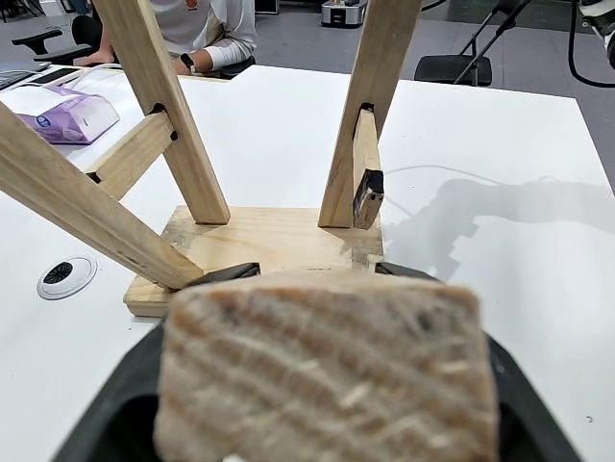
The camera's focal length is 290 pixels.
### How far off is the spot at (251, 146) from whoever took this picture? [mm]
474

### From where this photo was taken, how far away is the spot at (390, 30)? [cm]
17.8

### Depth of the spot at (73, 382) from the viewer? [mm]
240

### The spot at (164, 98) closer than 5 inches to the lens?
No

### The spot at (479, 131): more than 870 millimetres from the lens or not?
No

